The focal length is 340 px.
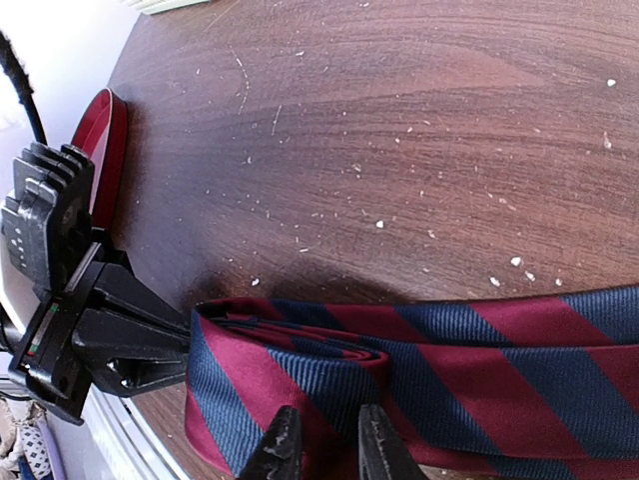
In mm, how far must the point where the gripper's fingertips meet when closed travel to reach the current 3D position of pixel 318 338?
41

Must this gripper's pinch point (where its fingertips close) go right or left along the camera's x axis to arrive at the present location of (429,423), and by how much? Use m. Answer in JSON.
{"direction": "right", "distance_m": 0.034}

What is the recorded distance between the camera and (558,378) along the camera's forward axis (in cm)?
7.9

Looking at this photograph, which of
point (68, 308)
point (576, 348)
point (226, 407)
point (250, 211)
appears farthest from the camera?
point (250, 211)

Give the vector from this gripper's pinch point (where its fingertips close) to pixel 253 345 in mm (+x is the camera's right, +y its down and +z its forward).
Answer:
(-24, -21, 9)

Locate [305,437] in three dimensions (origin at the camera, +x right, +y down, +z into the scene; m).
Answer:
(-0.006, 0.060, 0.089)

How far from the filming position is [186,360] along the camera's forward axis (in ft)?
0.48

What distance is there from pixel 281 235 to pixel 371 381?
88 millimetres

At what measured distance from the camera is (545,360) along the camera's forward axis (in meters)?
0.08

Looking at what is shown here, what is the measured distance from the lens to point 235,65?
0.22 m

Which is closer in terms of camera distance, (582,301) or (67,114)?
(582,301)

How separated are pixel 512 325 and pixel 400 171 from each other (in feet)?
0.24

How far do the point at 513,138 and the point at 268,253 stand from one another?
0.400ft

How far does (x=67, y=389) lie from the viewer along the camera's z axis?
111mm

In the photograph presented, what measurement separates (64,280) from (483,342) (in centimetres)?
18.0

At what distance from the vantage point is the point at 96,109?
1.336 feet

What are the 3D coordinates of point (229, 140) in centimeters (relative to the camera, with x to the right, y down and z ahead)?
(-6.0, -6.1, 20.2)

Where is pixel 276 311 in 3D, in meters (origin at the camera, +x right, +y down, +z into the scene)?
(-0.021, 0.033, 0.148)

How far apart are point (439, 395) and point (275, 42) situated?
0.21 m

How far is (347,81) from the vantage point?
15.4 centimetres

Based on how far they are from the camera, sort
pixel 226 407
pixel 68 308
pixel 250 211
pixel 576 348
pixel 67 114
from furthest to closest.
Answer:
pixel 67 114, pixel 250 211, pixel 68 308, pixel 226 407, pixel 576 348

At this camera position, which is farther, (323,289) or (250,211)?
(250,211)

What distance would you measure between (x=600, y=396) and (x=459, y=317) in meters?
0.06

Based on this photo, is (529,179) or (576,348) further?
(529,179)

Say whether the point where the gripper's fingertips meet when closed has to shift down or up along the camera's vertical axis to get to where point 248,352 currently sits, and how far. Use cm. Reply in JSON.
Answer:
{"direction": "up", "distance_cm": 1.9}

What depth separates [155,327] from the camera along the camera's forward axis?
0.471 ft

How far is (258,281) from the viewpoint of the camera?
0.17m
